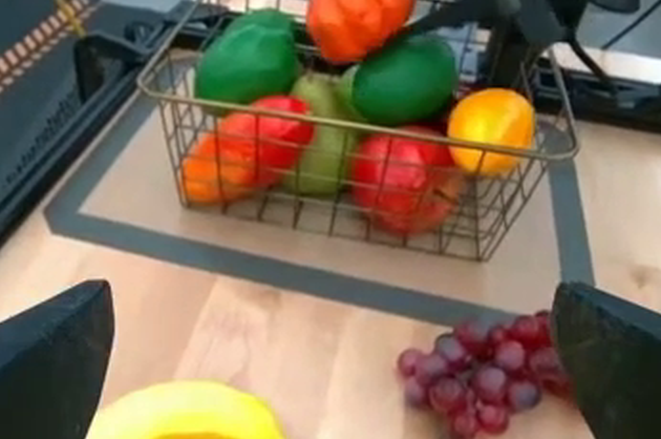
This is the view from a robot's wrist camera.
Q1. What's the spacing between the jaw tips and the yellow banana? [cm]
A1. 24.2

